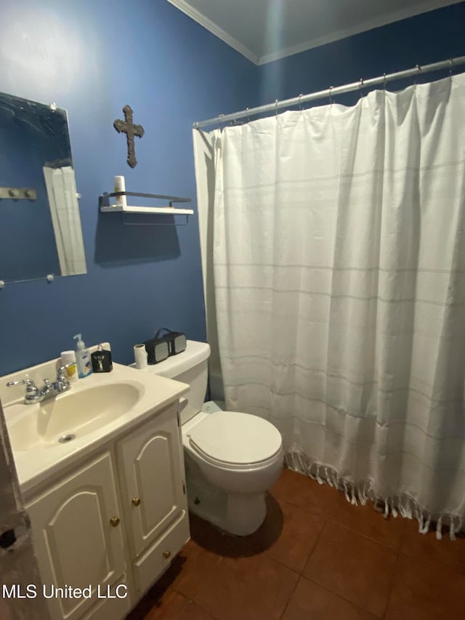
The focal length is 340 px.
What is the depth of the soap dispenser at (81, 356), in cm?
136.6
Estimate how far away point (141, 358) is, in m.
1.546
